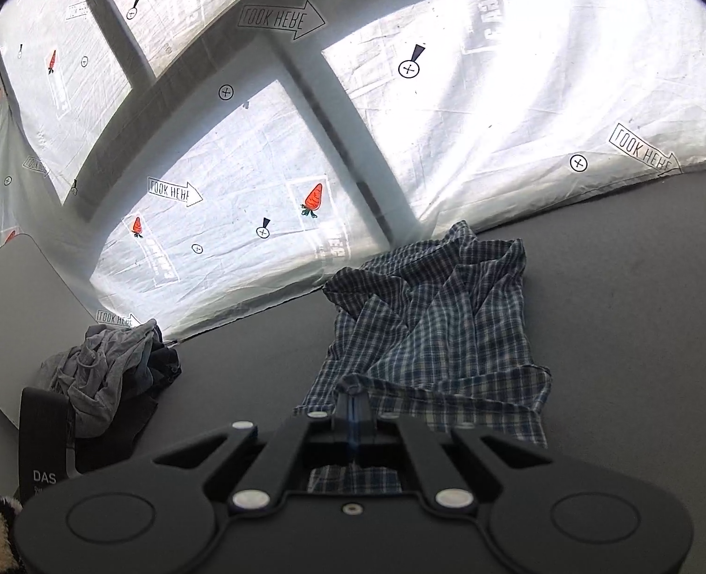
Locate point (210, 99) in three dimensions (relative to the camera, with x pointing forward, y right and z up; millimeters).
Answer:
(499, -244, 326)

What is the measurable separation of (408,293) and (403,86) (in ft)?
0.949

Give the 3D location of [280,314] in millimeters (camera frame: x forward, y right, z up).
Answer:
(652, -138, -52)

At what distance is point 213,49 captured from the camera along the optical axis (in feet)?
1.450

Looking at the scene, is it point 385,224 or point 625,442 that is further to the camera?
point 385,224

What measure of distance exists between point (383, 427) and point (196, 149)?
0.636 m

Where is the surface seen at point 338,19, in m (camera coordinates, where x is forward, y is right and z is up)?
(0.383, -0.021, 0.380)

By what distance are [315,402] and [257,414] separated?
11.8 centimetres

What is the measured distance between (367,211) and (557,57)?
1.295 feet

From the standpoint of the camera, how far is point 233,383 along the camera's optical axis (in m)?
0.526

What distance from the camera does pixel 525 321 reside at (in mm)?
317

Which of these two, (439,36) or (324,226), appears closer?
(439,36)

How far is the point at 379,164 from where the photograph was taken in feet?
1.667

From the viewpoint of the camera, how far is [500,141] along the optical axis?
44.7 centimetres

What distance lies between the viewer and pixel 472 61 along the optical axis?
0.379 meters

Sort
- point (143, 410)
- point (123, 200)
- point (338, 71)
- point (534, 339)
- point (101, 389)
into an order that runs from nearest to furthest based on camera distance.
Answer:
point (534, 339) → point (338, 71) → point (101, 389) → point (143, 410) → point (123, 200)

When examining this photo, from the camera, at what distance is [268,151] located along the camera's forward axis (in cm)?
54.5

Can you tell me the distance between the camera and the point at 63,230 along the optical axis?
2.379 feet

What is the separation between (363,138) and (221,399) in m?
0.458

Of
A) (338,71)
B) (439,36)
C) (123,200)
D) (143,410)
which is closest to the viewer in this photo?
(439,36)

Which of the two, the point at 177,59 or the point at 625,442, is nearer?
the point at 625,442

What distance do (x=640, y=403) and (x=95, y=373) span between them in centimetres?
77.0

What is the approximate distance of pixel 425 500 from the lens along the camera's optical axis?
53 mm
